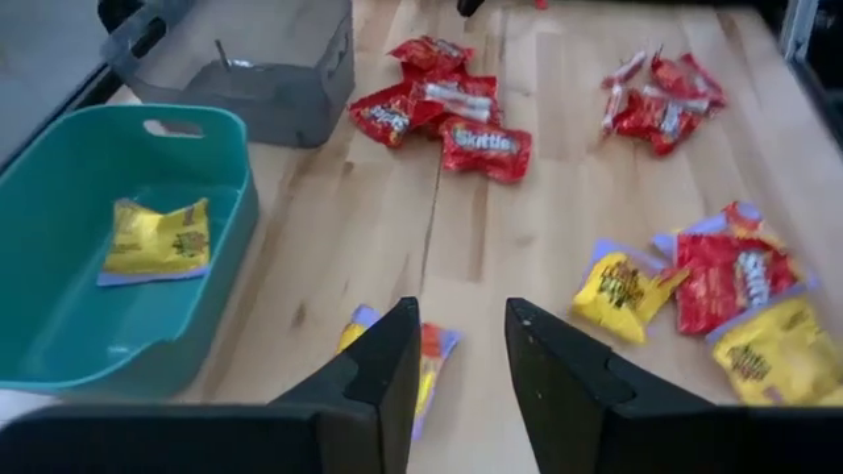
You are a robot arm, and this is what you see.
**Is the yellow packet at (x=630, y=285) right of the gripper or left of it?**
Right.

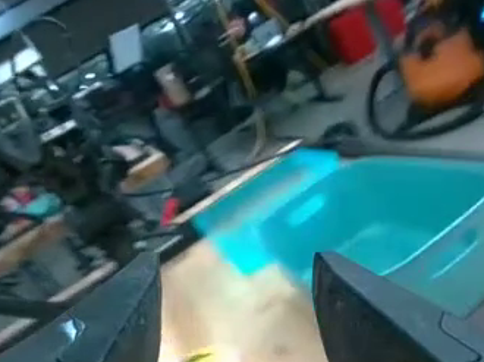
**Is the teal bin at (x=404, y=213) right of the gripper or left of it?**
Right.

